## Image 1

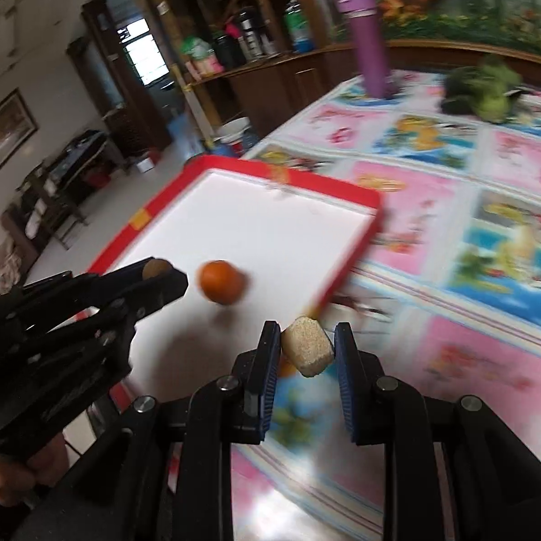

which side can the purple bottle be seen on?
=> Right.
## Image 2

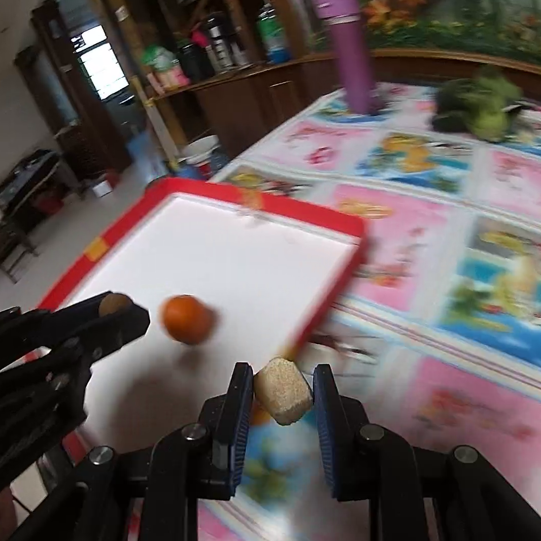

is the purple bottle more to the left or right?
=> Right.
